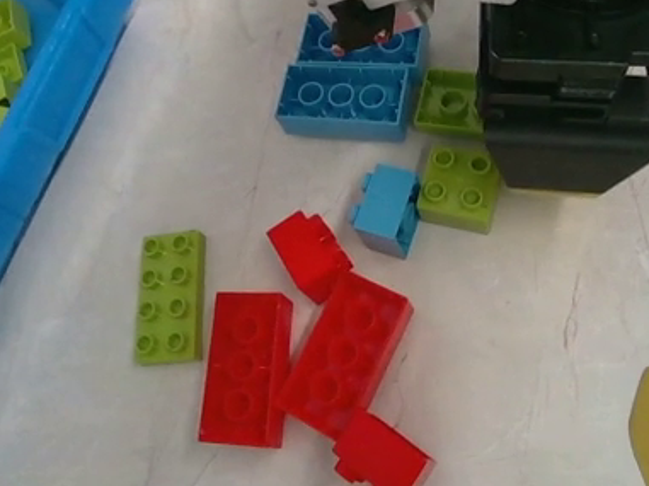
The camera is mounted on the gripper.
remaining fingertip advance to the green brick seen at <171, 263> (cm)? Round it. ~21cm
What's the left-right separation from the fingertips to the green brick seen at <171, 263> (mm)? 65mm left
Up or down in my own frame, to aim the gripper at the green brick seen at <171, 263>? down
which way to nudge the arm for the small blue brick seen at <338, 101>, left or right right
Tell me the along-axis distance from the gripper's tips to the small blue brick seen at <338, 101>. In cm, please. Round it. ~25cm
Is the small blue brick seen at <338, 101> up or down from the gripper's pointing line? down
